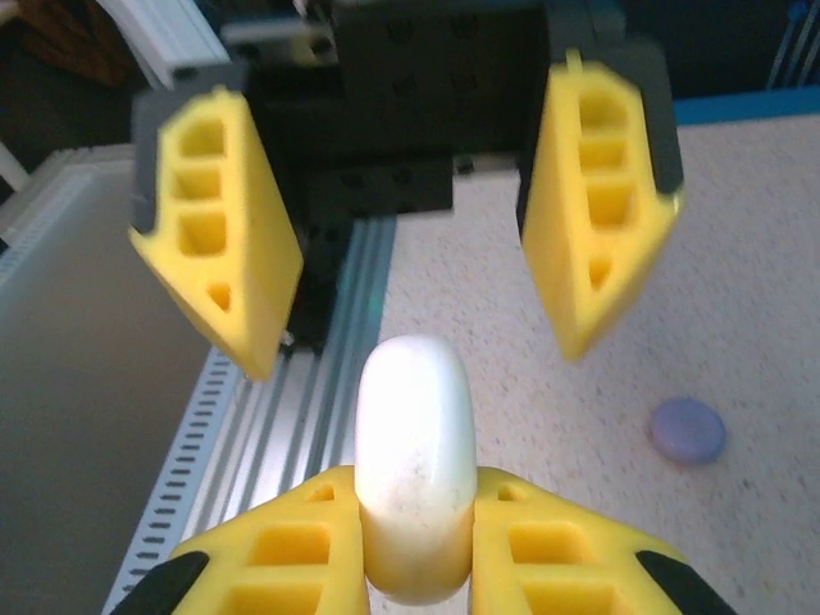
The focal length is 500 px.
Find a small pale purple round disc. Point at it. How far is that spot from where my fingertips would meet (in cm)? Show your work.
Where the fingertips would meet: pixel (419, 498), depth: about 9.3 cm
Small pale purple round disc: pixel (687, 429), depth: about 35.4 cm
Ahead = object depth - fingertip depth = 35.4 - 9.3 = 26.1 cm
Right of the fingertips: about 19.5 cm
Down from the fingertips: about 4.9 cm
Straight-line distance = sqrt(ahead^2 + right^2 + down^2) = sqrt(26.1^2 + 19.5^2 + 4.9^2) = 32.9 cm
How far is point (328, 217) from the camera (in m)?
0.17
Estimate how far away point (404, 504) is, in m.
0.07
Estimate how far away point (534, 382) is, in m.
0.42
